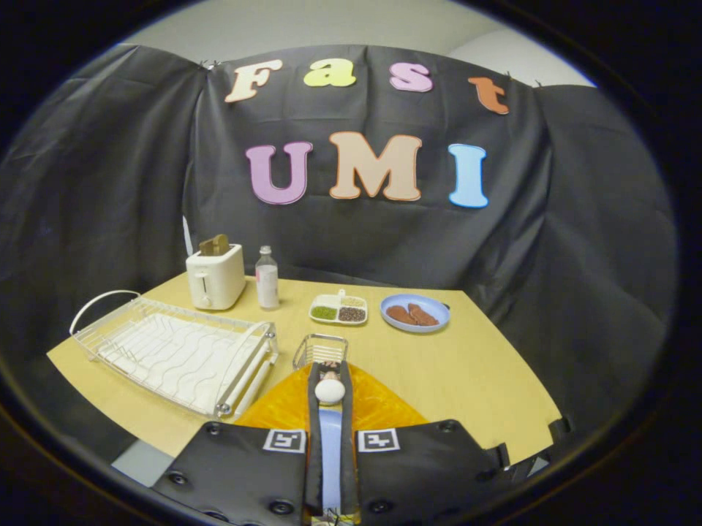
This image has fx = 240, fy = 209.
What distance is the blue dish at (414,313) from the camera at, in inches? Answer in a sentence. Looking through the camera, the blue dish at (414,313) is about 25.3in away.
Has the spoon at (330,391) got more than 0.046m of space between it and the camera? Yes
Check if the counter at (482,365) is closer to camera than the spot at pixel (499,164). Yes
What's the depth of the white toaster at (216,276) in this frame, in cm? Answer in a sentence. The camera is separated from the white toaster at (216,276) by 56.6cm.
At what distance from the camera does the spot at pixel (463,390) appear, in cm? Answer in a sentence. The distance from the camera to the spot at pixel (463,390) is 36.7cm.
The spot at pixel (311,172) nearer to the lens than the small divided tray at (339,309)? No
